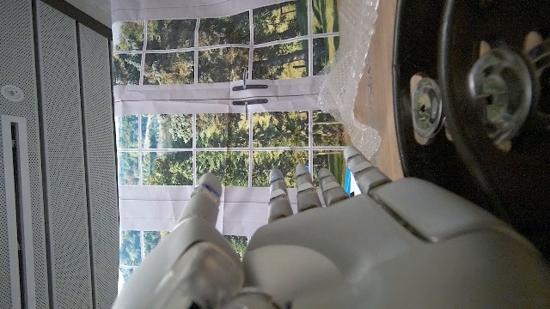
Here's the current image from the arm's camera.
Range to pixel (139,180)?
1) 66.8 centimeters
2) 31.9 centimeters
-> 1
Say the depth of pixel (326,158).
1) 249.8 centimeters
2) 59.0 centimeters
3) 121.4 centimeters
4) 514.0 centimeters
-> 2
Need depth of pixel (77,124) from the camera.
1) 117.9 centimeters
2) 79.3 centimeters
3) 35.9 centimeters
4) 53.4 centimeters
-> 1
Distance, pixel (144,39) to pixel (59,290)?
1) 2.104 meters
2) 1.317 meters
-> 2
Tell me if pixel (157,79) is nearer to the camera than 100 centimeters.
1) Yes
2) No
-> 1
